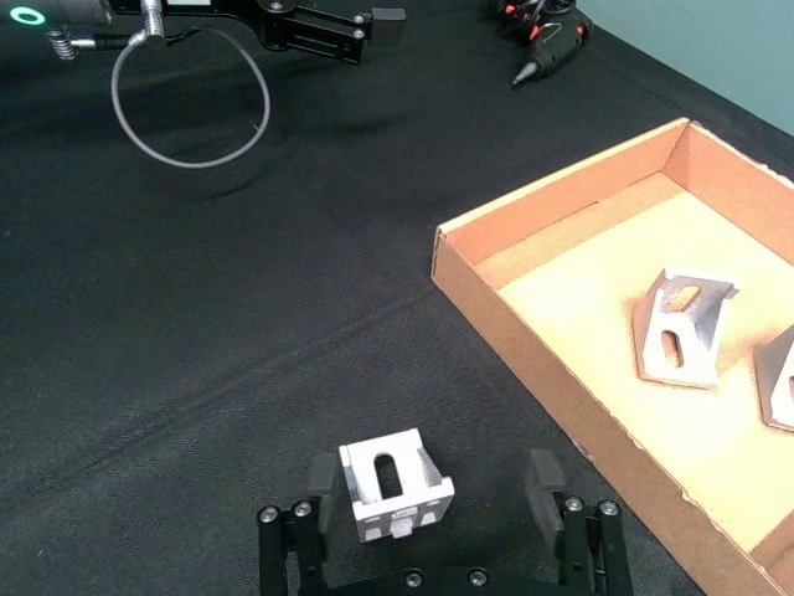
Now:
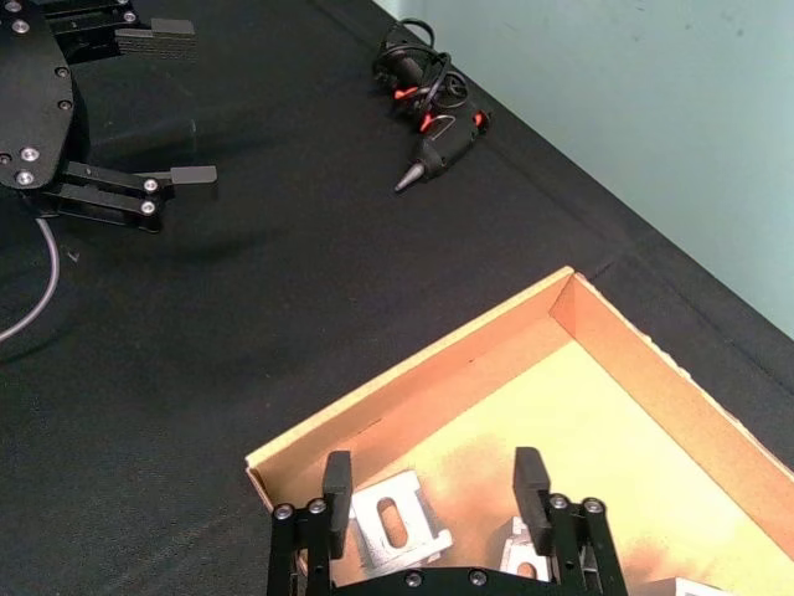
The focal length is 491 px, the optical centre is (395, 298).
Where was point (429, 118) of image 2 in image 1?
[537, 28]
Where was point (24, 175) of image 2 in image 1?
[275, 4]
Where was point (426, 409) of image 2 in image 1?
[563, 233]
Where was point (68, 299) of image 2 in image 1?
[259, 157]
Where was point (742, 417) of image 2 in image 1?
out of view
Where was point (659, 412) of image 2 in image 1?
[775, 239]
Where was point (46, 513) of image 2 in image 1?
[271, 288]
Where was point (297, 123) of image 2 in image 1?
[418, 41]
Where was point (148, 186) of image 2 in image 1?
[356, 20]
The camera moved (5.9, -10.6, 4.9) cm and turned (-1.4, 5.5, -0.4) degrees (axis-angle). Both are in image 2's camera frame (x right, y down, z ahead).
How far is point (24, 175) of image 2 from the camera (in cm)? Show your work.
Match in image 1: (275, 4)
Lens distortion: small
Without the rotation = (275, 4) rotated by (1.4, -5.5, 0.4) degrees = (224, -22)
Parallax in x = 224 - 24 = 200 px
Pixels from centre = 224 - 395 = -171 px
Depth = (focal length * move right - pixels from centre * move ahead) / parallax = (491 * 5.9 - (-171) * 4.9) / 200 = (2896.9 - (-837.9)) / 200 = 3734.8 / 200 = 18.7 cm
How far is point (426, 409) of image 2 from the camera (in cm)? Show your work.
Match in image 1: (563, 233)
Lens distortion: small
Without the rotation = (563, 233) rotated by (1.4, -5.5, 0.4) degrees = (513, 224)
Parallax in y = 224 - 409 = -185 px
Pixels from centre = 224 - 298 = -74 px
Depth = (focal length * move down - pixels from centre * move ahead) / parallax = (491 * (-10.6) - (-74) * 4.9) / (-185) = (-5204.6 - (-362.6)) / (-185) = -4842 / (-185) = 26.2 cm
